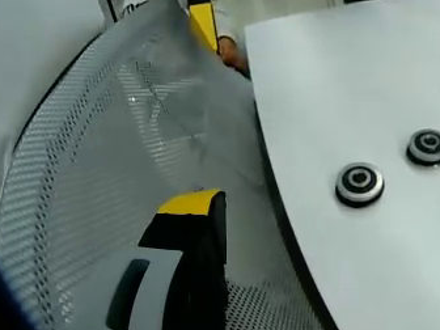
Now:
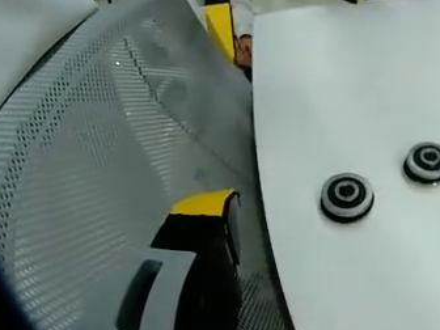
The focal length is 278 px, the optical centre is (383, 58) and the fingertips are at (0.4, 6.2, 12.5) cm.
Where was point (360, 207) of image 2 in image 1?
[372, 192]
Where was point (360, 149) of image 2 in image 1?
[364, 139]
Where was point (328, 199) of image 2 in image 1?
[342, 186]
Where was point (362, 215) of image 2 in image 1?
[374, 199]
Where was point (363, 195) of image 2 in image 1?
[374, 181]
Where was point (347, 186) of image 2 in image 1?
[360, 174]
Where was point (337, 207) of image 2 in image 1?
[351, 193]
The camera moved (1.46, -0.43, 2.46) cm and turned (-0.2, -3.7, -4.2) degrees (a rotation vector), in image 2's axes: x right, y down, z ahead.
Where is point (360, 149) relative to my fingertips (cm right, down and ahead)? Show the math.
Same point in image 1: (364, 139)
Lens distortion: small
Without the rotation = (364, 139) rotated by (0.2, 3.7, 4.2) degrees = (376, 137)
Disparity in x = 376 - 360 = 16 px
Pixels from centre = 376 - 383 = -7 px
Depth = (focal length * move right - pixels from centre * move ahead) / disparity = (278 * 1.46 - (-7) * 2.46) / 16 = (405.88 - (-17.22)) / 16 = 423.1 / 16 = 26.4 cm
Right of the camera: about -2.2 cm
Down from the camera: about 9.0 cm
Offset = (right, down, depth) - fingertips = (-2.2, 9.0, 26.4) - (0.4, 6.2, 12.5) = (-2.6, 2.8, 13.9) cm
Between the fingers? no
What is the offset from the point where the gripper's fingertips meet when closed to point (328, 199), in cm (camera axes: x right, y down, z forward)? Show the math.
Same point in image 1: (342, 186)
Lens distortion: too large to triangulate
Depth by eye: about 19.4 cm
Right of the camera: about -4.3 cm
Down from the camera: about 11.0 cm
Offset = (right, down, depth) - fingertips = (-4.3, 11.0, 19.4) - (0.4, 6.2, 12.5) = (-4.7, 4.8, 6.9) cm
Between the fingers? no
